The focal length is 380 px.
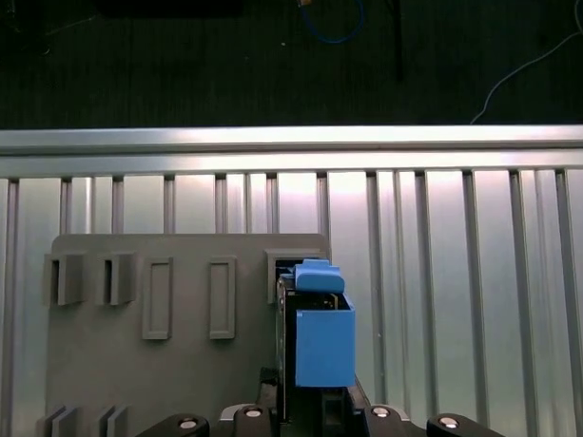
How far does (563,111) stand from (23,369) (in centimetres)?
145.2

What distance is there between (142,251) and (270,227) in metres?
0.096

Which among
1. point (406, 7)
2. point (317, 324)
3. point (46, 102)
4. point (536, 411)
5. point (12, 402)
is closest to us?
point (317, 324)

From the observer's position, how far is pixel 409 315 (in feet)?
0.961

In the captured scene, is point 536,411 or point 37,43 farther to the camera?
point 37,43

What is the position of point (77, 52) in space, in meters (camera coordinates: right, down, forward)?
(-0.624, -0.484, 1.084)

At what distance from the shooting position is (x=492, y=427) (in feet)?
0.953

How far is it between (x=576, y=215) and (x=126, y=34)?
1.195 m

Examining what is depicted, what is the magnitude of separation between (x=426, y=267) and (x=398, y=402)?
10.7cm

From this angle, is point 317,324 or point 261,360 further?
point 261,360

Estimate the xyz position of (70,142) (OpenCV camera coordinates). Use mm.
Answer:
(-169, -58, 285)

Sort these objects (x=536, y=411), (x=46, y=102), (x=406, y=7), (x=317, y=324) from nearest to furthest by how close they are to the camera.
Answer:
(x=317, y=324), (x=536, y=411), (x=46, y=102), (x=406, y=7)

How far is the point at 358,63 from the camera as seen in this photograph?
1.134 m

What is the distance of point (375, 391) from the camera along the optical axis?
0.943 feet

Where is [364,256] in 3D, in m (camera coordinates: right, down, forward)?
(0.057, 0.029, 0.294)

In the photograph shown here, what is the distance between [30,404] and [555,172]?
17.71 inches

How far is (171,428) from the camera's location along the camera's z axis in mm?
94

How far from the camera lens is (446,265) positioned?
298 millimetres

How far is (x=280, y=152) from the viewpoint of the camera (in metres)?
0.297

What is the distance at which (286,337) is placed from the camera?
0.405ft

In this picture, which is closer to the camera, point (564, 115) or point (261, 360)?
point (261, 360)

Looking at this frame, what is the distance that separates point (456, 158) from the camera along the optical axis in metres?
0.305

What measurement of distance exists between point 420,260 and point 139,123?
0.997 metres
